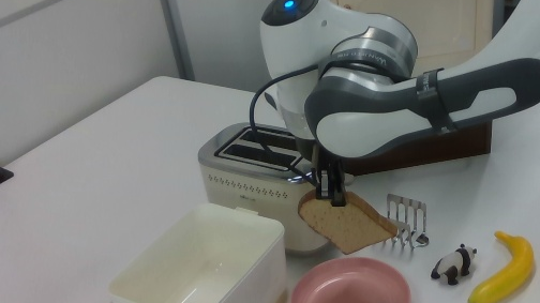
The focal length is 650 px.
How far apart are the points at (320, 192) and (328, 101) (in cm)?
24.8
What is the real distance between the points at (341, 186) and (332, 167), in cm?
6.1
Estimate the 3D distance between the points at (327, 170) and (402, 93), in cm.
26.7
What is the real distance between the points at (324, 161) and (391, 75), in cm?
21.3
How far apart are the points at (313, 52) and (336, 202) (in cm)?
30.2
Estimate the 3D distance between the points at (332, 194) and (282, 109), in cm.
14.3
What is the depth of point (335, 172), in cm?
91.3
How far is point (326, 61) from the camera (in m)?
0.752
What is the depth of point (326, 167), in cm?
88.0
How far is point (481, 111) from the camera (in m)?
0.637
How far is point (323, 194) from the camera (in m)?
0.888
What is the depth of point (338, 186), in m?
0.941
